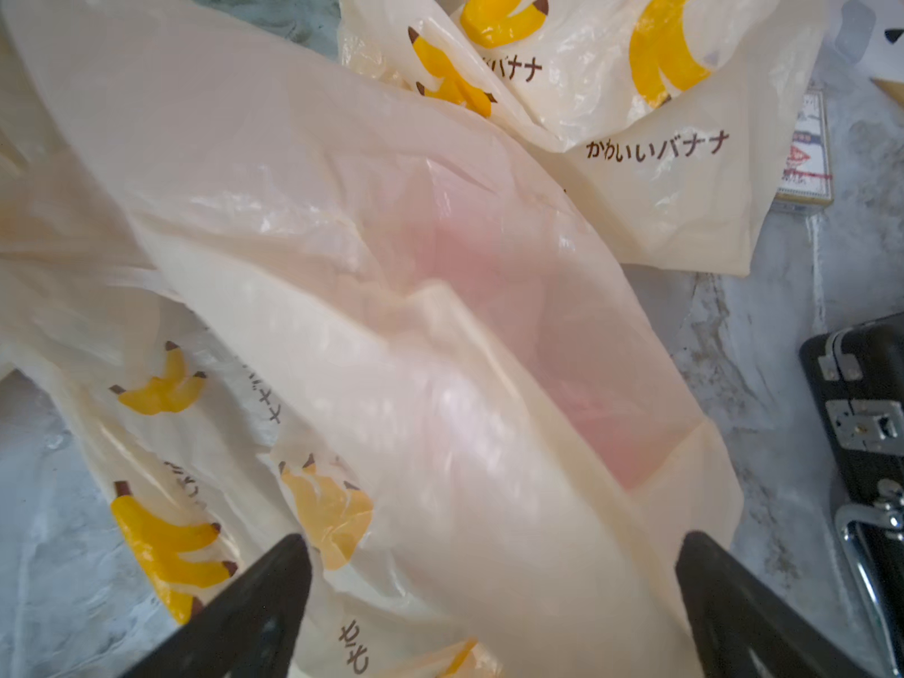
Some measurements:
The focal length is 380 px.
Query: Do you know how far the fingertips are from the bag at 649,97, in inches?
Result: ~7.0 inches
